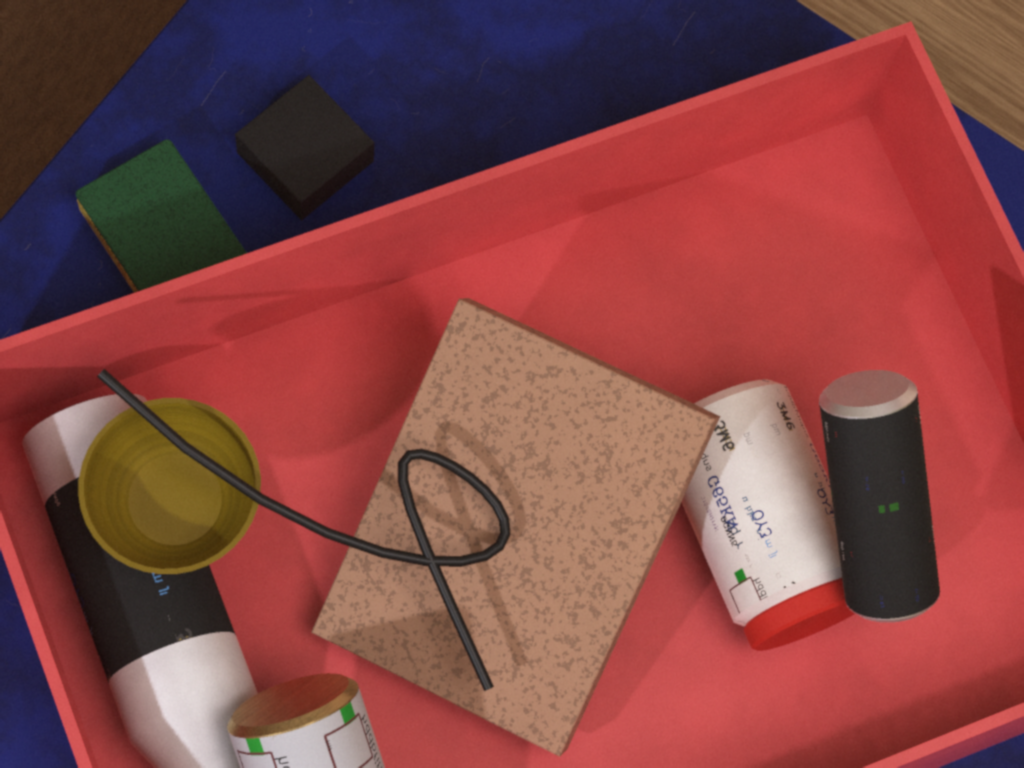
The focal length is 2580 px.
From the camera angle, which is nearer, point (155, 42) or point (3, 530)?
point (3, 530)

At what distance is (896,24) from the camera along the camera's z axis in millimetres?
2350

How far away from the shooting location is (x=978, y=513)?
156.1cm

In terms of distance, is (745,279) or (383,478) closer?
(383,478)

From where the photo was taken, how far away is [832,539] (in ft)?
4.819

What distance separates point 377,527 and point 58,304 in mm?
254

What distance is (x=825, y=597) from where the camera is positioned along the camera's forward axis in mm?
1456

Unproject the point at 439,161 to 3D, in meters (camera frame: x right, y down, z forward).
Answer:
(-0.045, -0.139, 1.613)

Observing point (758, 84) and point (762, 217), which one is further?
point (762, 217)

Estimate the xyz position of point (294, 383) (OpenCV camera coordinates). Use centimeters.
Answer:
(-13.1, 0.0, 155.9)

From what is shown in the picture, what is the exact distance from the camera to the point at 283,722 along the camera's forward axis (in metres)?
1.362

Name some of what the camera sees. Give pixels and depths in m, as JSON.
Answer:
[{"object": "can", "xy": [880, 495], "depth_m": 1.393}, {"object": "box", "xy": [305, 147], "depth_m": 1.576}]

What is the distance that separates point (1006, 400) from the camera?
157.9cm

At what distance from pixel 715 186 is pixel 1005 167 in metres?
0.187

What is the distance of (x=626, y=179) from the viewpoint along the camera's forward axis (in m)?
1.573

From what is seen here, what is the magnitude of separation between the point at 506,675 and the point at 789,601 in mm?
166

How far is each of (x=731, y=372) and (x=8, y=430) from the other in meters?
0.437

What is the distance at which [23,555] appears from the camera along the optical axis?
4.973 feet
